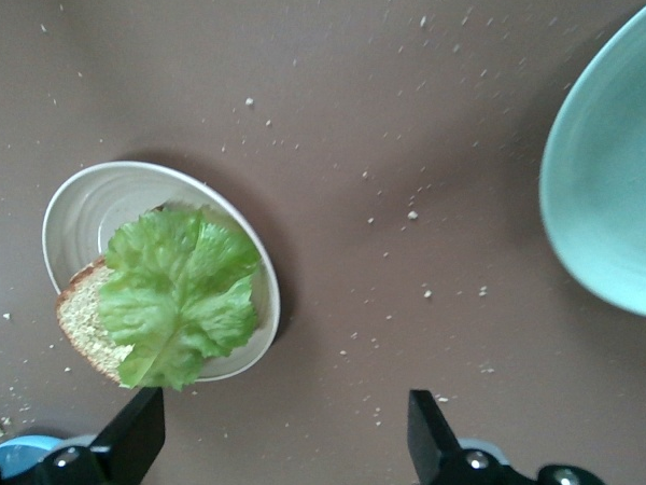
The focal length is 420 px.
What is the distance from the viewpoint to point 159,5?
0.255 meters

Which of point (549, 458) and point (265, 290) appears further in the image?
point (549, 458)

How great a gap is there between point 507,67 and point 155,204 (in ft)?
0.830

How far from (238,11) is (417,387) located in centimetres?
31.0

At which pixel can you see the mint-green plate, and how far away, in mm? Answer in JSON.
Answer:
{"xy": [606, 203], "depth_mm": 248}

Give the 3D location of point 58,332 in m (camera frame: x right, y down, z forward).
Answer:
(-0.268, 0.091, 0.414)

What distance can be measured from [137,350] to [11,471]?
0.397 meters

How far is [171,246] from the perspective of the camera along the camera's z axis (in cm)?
28.5

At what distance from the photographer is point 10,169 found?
13.17 inches

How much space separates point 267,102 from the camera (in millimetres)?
269

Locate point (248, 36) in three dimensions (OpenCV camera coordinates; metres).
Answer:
(-0.046, -0.125, 0.253)

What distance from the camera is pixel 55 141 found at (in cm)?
31.4

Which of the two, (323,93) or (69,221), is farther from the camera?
(69,221)

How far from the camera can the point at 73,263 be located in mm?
343

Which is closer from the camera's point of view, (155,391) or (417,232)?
(155,391)

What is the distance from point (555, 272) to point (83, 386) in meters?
0.470

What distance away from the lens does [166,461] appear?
481 millimetres

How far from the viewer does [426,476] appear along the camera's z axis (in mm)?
122
